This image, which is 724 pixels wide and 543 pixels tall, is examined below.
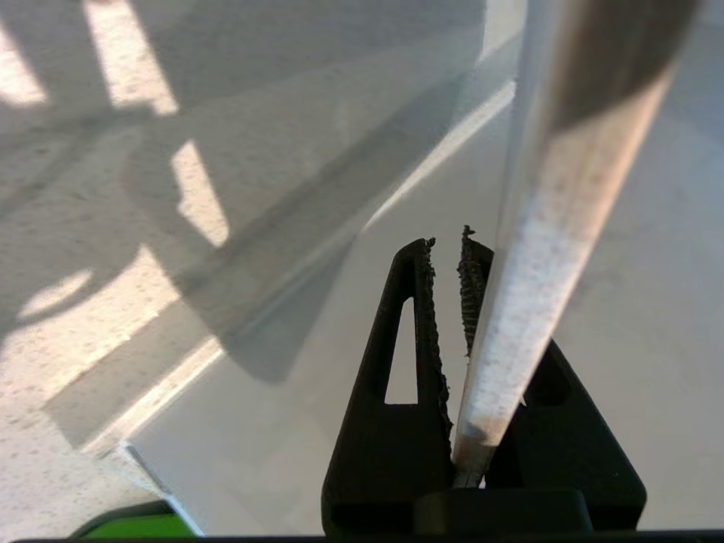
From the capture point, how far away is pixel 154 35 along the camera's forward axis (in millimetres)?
224

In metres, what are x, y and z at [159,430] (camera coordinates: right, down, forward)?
(-0.136, 0.108, 0.341)

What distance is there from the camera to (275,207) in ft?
1.109

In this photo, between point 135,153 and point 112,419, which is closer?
point 135,153

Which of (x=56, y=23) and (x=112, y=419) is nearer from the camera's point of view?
(x=56, y=23)

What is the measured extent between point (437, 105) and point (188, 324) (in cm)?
26.7

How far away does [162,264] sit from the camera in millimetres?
297

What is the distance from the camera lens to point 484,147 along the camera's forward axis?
16.89 inches

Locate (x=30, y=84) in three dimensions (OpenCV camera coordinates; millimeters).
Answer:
(-130, -74, 203)

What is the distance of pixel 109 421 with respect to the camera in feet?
1.086

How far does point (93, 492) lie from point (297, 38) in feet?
1.106

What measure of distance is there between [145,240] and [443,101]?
0.880 ft

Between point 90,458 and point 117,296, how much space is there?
0.430ft

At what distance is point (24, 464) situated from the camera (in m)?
0.303

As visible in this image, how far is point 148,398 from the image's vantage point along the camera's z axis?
0.342 m

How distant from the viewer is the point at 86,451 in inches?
13.14

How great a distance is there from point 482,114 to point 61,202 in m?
0.345

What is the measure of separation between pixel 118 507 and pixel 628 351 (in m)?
0.397

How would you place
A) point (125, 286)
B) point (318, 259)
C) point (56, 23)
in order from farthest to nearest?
point (318, 259) > point (125, 286) > point (56, 23)

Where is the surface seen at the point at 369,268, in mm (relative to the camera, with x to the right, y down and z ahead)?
(6, -3, 381)

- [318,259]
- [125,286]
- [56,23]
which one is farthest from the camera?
[318,259]

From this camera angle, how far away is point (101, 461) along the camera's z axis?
0.348 metres

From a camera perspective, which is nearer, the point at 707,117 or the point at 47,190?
the point at 47,190
